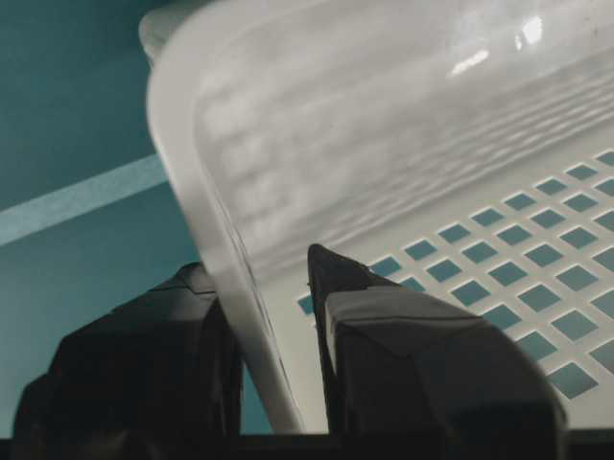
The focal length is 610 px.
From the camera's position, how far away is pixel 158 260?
240 mm

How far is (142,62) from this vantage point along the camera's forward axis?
0.205m

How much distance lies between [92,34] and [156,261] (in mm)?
88

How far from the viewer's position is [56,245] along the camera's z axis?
221 millimetres

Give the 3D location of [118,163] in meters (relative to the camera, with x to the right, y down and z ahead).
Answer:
(-0.063, -0.022, 0.218)

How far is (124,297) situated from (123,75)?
0.287 feet

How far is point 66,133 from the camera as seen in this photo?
0.674 ft

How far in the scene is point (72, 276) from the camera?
9.03 inches

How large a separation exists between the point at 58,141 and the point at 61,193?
0.062ft

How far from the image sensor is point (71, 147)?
208 millimetres

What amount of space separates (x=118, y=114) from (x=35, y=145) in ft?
0.096

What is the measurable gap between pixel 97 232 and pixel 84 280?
0.067 feet

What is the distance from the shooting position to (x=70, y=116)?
0.204 m

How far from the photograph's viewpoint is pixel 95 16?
0.193m

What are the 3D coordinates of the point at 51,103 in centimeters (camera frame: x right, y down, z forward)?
(-8.0, -4.0, 19.9)

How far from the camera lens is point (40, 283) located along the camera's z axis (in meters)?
0.225

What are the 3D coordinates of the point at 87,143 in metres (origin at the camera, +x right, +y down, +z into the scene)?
(-0.072, -0.029, 0.210)
